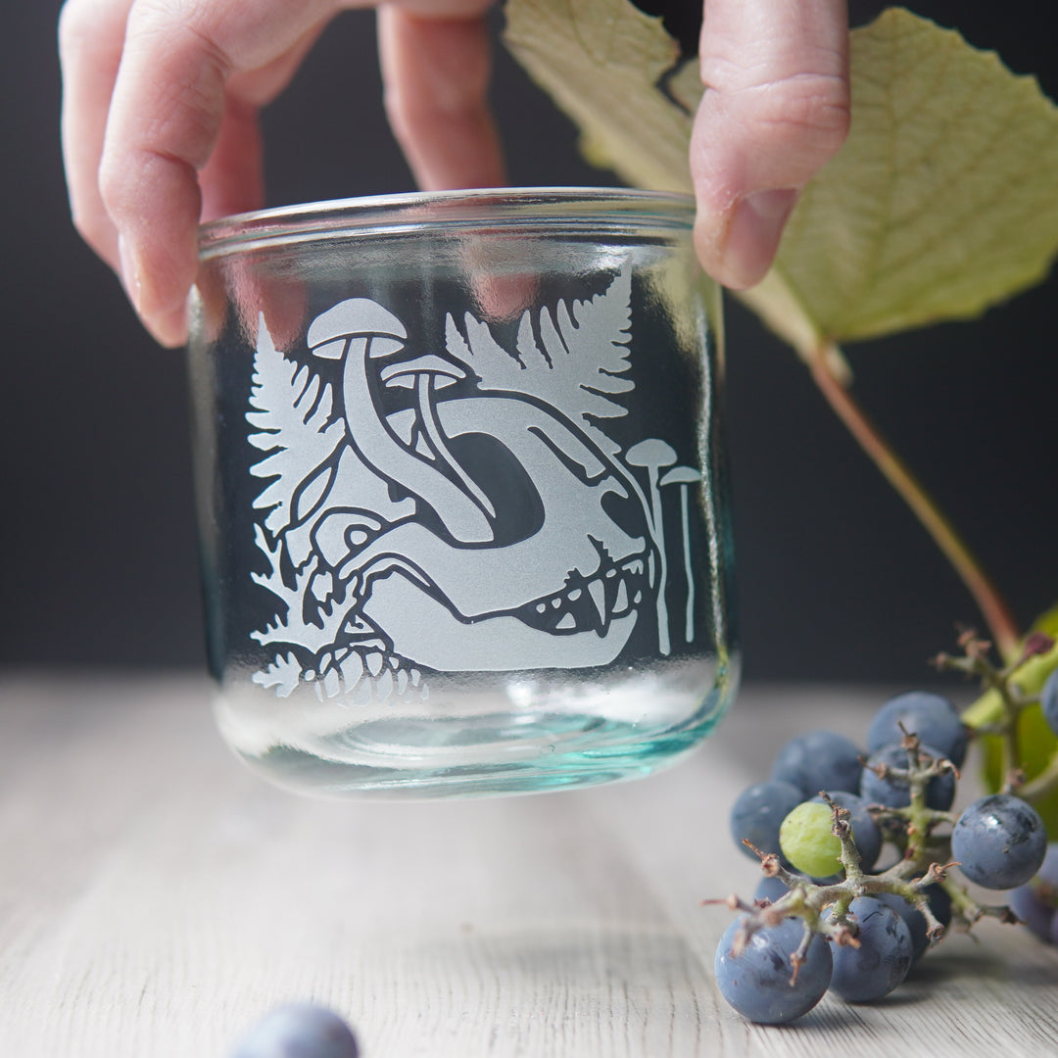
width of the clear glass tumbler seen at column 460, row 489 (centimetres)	7.6
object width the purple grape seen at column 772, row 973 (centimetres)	1.6
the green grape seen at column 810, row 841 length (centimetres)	1.1
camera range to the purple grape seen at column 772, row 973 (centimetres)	25.9
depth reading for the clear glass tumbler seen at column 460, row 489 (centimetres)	27.4
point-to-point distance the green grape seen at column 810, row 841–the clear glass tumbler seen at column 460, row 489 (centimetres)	7.1
